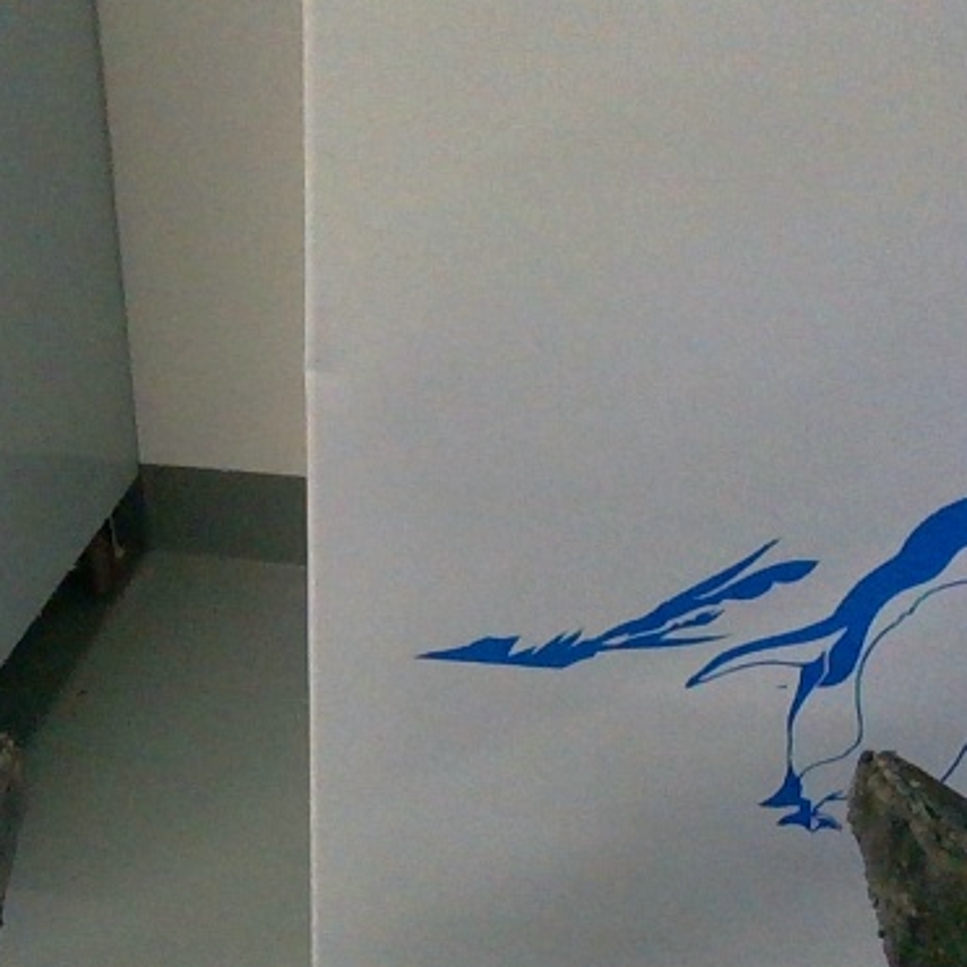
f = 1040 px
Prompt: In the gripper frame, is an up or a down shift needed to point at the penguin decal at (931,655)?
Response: down

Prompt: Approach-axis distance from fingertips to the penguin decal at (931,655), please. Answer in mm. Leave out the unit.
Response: 170

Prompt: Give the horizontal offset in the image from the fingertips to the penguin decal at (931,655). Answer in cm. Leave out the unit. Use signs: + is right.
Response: +16

